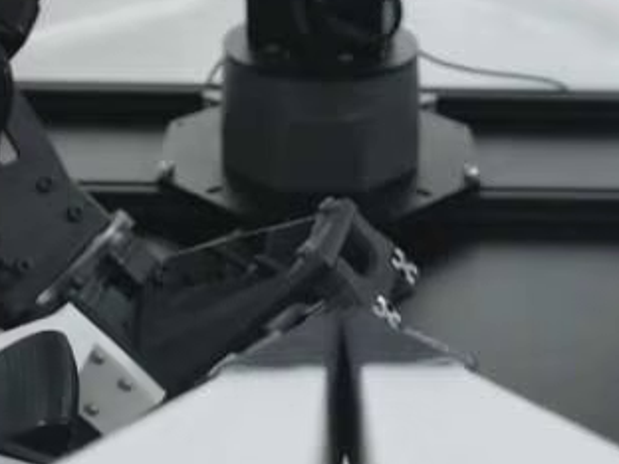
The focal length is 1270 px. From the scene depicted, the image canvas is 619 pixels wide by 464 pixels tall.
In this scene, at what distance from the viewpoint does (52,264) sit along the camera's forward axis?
1.230ft

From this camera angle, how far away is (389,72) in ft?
2.418

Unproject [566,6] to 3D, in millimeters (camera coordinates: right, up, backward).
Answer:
(203, 178, -1000)

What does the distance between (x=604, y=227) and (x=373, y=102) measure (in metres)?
0.163

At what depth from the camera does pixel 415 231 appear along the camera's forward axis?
764 millimetres

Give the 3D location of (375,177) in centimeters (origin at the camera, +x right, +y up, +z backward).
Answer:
(4.0, 3.3, -76.3)

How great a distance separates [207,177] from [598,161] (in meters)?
0.268

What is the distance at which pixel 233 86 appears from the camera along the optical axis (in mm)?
764

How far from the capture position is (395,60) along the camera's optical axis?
744mm

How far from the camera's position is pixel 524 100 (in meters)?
0.910

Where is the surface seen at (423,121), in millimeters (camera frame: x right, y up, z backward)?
(76, 74, -850)

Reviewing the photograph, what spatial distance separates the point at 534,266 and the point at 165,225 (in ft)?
0.735

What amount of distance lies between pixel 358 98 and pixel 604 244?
0.171 metres

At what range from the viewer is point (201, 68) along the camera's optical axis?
3.378 feet

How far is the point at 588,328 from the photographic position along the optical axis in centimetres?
67.1

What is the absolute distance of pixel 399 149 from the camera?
77.0cm

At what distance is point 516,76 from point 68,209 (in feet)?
2.111
